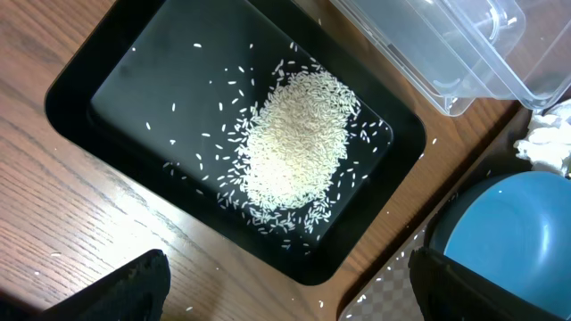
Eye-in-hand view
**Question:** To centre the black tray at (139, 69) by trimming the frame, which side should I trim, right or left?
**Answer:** right

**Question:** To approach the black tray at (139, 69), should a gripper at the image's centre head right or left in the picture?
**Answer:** left

